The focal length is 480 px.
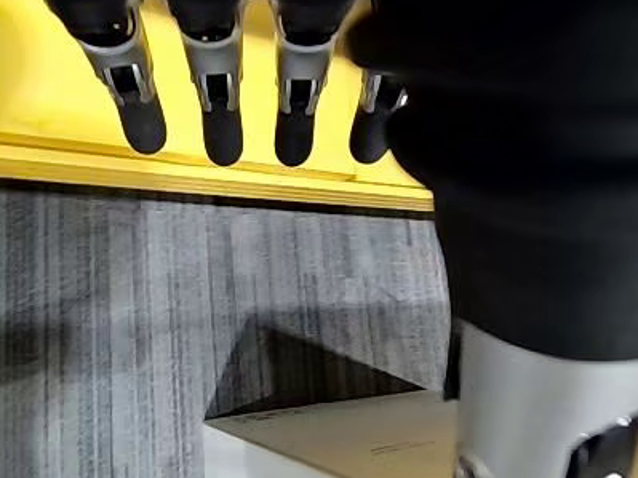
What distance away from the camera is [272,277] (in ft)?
2.118

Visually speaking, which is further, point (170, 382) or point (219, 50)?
point (170, 382)

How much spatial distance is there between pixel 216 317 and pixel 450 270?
56.2cm

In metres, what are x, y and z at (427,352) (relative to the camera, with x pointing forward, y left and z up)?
(0.737, -0.164, -0.174)

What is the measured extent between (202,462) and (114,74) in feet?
1.718

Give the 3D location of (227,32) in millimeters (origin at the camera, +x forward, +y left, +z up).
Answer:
(129, 24, 53)

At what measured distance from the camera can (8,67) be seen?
366mm

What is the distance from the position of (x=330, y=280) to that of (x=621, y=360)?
634mm

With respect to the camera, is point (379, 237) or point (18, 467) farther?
point (379, 237)

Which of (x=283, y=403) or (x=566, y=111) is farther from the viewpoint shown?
(x=283, y=403)

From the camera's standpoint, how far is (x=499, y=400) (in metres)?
0.062

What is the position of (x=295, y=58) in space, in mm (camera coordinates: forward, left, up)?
(138, 7, 49)

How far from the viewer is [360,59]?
6.6cm

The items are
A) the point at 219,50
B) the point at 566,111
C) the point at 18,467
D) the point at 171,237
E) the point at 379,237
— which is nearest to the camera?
the point at 566,111

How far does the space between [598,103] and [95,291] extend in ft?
1.880

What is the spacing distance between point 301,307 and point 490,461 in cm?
59.2

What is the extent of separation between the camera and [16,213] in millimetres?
519

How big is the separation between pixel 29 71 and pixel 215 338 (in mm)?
348

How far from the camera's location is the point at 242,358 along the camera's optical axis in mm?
600

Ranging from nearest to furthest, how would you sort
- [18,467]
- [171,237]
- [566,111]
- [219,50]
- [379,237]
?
[566,111]
[219,50]
[18,467]
[171,237]
[379,237]

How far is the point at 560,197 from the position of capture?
0.048 m

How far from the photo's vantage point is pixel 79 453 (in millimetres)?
493

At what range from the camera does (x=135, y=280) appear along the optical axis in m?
0.562
